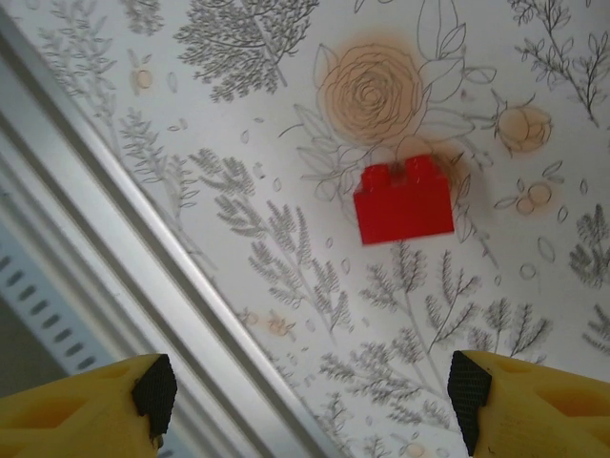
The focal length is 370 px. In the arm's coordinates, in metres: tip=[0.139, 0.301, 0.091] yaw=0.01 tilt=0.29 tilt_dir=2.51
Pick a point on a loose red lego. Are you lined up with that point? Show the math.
Loose red lego: at (403, 203)
Spot straight below the gripper: (350, 262)
Offset right in the image ≈ 0.021 m
Offset up in the image ≈ 0.034 m
Image right, in the arm's axes = (cos(yaw), sin(yaw)) = (cos(0.01), sin(0.01)) = (1.000, 0.010)
Image up, in the arm's axes = (-sin(yaw), cos(yaw)) = (-0.010, 1.000)
Move = offset right × image right + offset up × image up = 0.021 × (1.000, 0.010) + 0.034 × (-0.010, 1.000) = (0.021, 0.034) m
Goal = tip + move = (0.139, 0.301) + (0.021, 0.034) = (0.160, 0.335) m
Length of the move = √(0.021² + 0.034²) = 0.040 m
Lined up (within 0.02 m)? 0.040 ≥ 0.02, so no
